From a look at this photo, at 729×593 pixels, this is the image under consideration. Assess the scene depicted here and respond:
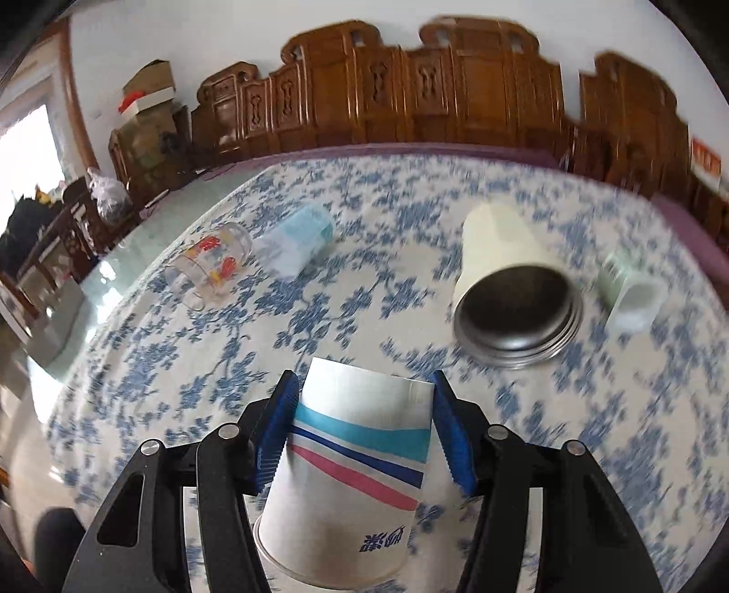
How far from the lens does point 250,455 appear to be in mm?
69

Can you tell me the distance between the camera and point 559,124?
2.523 feet

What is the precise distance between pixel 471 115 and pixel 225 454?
1301 mm

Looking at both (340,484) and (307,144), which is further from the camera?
(307,144)

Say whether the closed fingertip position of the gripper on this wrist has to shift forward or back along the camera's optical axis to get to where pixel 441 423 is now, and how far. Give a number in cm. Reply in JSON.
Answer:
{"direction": "back", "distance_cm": 3.2}

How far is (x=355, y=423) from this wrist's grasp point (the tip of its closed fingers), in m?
0.046

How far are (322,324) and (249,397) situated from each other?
0.294 ft

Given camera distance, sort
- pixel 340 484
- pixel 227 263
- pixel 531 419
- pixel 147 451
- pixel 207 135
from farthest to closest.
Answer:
pixel 207 135, pixel 227 263, pixel 531 419, pixel 340 484, pixel 147 451

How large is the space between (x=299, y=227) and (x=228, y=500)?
26.2cm

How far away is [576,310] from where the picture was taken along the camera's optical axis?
146 millimetres

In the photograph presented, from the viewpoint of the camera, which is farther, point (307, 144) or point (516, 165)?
point (307, 144)

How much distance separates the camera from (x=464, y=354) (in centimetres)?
20.4

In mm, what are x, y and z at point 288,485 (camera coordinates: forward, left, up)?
(91, 29, -70)

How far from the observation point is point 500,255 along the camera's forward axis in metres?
0.148

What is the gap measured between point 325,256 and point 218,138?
1700mm

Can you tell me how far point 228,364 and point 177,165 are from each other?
184.3 centimetres

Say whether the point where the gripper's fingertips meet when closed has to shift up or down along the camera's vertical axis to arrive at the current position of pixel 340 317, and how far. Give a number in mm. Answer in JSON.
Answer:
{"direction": "up", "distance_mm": 27}

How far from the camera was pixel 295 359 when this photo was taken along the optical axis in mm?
223

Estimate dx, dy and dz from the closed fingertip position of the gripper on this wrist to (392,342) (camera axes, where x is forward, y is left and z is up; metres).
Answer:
(0.093, -0.023, 0.008)

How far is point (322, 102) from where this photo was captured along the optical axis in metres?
1.091

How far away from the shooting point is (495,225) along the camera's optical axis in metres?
0.187

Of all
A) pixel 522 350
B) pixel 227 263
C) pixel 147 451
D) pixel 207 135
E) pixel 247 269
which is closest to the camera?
pixel 147 451

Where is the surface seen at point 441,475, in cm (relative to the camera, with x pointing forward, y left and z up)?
(14.5, -4.8, -10.3)

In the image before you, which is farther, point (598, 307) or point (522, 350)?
point (598, 307)

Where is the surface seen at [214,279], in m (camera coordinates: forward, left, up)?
(0.281, 0.165, 0.031)

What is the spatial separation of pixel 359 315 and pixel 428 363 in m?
0.076

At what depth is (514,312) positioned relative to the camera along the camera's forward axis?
19.3 cm
